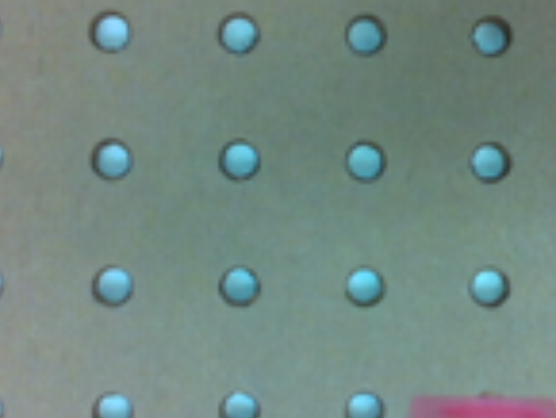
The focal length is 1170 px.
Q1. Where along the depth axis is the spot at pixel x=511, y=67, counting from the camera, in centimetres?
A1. 23.5 centimetres

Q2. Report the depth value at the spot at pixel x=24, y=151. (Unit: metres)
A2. 0.240 metres

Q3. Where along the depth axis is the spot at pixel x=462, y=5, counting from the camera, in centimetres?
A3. 23.6 centimetres

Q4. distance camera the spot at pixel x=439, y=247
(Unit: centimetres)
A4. 23.6 centimetres

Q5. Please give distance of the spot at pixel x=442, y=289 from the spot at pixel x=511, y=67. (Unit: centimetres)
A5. 4.7 centimetres

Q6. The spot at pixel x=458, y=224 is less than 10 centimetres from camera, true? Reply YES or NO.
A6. NO

